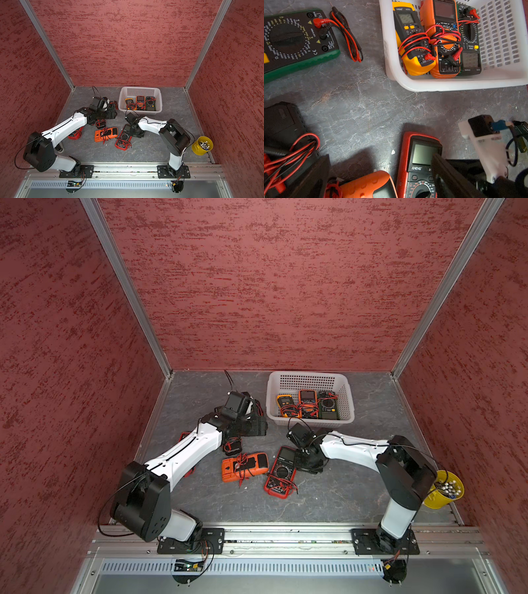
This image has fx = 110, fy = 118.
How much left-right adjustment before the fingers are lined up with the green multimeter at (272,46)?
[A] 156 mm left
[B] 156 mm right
[A] 156 mm left

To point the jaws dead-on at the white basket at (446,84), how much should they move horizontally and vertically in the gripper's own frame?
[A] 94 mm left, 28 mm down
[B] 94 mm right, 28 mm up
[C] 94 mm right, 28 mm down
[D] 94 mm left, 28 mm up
[B] 94 mm right, 28 mm up

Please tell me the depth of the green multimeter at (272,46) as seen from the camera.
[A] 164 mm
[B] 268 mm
[A] 164 mm

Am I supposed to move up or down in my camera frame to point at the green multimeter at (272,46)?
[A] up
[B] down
[A] up

